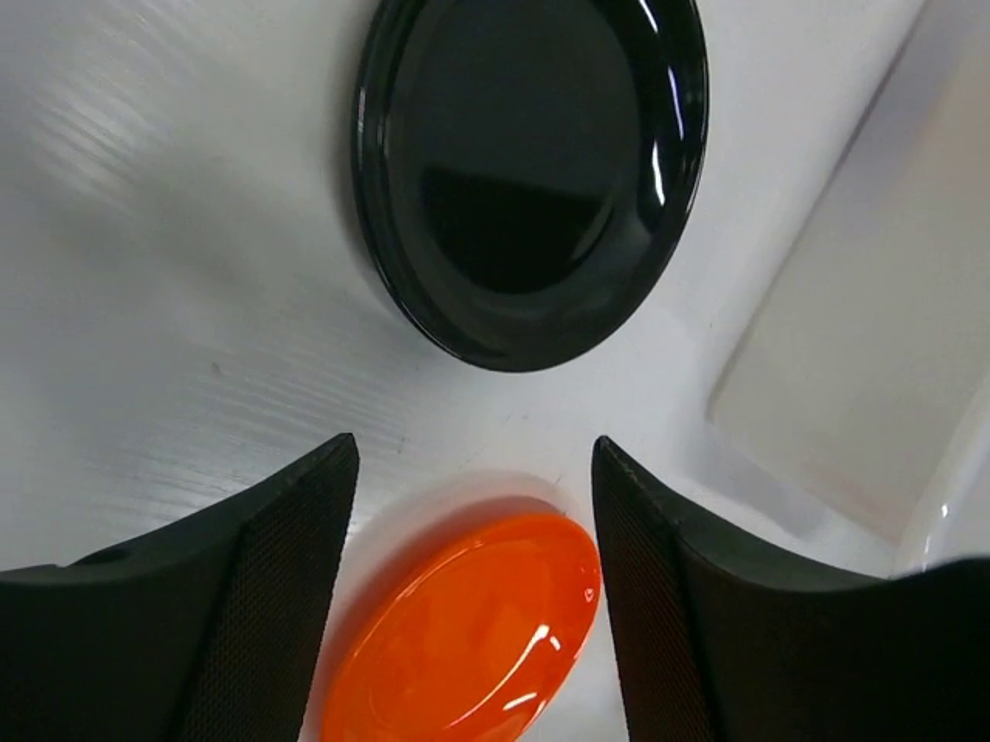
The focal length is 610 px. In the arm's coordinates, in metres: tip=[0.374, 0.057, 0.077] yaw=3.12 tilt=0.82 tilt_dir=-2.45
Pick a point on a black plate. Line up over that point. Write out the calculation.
Black plate: pixel (531, 132)
Going straight down, the gripper lands at: (350, 368)
Offset right in the picture: about 0.065 m
Offset up in the picture: about 0.071 m
Picture right, in the arm's axes = (cos(yaw), sin(yaw)) = (cos(3.12), sin(3.12)) = (-1.000, 0.022)
Picture up, in the arm's axes = (-sin(yaw), cos(yaw)) = (-0.022, -1.000)
Move = offset right * picture right + offset up * picture up = 0.065 * (-1.000, 0.022) + 0.071 * (-0.022, -1.000) = (-0.067, -0.070) m
New position = tip + move = (0.374, 0.057) + (-0.067, -0.070) = (0.307, -0.013) m
Length of the move = sqrt((-0.067)^2 + (-0.070)^2) = 0.097 m
Lined up before moving (within 0.02 m)? 0.097 >= 0.02, so no
